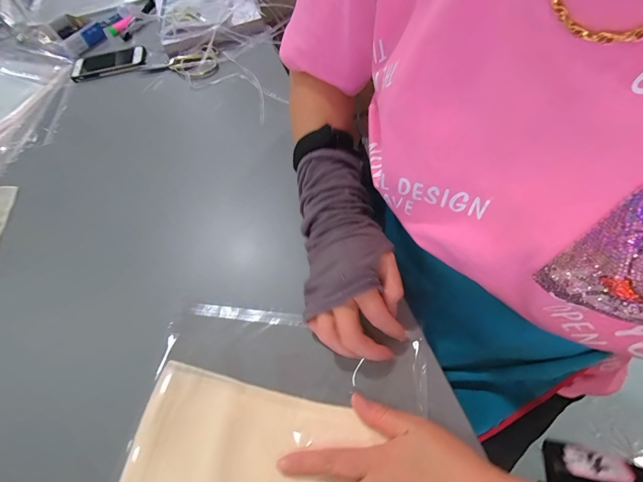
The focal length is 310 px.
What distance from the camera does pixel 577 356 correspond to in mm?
320

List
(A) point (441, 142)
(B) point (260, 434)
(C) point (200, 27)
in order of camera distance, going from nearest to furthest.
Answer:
(A) point (441, 142)
(B) point (260, 434)
(C) point (200, 27)

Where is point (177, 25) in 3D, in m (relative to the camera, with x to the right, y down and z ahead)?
(-0.275, -0.410, 0.584)

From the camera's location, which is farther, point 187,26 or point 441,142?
point 187,26

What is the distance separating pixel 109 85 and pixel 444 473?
0.729 meters

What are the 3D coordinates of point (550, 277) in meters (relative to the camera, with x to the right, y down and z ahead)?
(0.146, 0.023, 0.196)

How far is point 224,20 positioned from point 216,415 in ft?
2.194

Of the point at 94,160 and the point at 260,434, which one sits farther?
the point at 94,160

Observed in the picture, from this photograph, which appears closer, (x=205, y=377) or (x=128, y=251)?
(x=205, y=377)

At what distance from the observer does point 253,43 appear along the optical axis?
60.8 cm

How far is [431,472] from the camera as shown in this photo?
222 millimetres

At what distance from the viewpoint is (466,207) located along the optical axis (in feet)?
0.776

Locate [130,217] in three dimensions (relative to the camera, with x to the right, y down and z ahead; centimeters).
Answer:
(-40.7, -4.9, 65.5)

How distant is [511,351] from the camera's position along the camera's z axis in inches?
13.49

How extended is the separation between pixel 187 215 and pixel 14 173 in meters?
0.327

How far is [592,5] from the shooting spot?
0.131 metres

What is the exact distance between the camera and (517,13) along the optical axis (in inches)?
6.17

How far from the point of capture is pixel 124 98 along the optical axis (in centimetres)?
54.3

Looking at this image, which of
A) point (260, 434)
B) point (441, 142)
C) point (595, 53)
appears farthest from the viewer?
point (260, 434)

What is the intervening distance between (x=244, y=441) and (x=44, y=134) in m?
0.575

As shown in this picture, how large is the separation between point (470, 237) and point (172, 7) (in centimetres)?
72.9

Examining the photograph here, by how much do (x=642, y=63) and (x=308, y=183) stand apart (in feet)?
0.837

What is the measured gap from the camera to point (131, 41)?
63.3 centimetres
